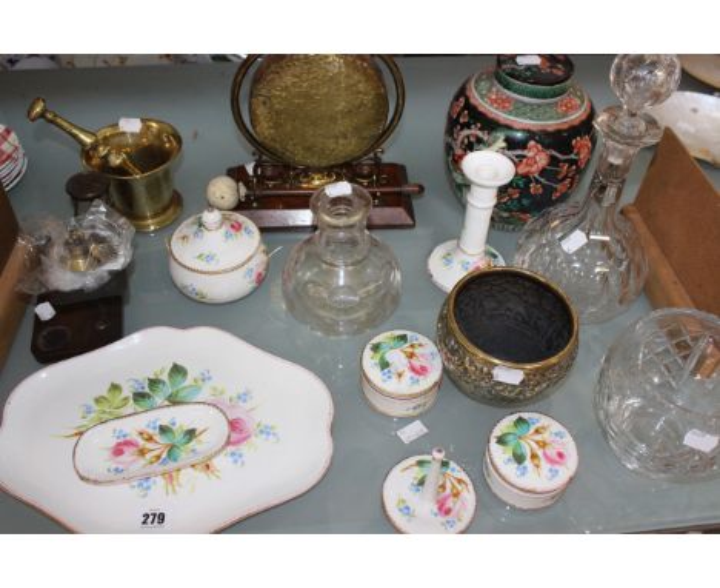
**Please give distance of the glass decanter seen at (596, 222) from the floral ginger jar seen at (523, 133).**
about 4.5 in

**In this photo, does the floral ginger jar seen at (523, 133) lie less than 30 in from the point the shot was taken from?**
no

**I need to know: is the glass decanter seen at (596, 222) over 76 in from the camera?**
no

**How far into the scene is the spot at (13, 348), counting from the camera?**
about 40.7 in

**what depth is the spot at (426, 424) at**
about 38.9 in

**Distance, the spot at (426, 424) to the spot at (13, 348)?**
about 15.8 in

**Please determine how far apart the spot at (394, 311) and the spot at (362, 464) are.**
about 7.0 in

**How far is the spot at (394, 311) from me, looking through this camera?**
about 42.3 in

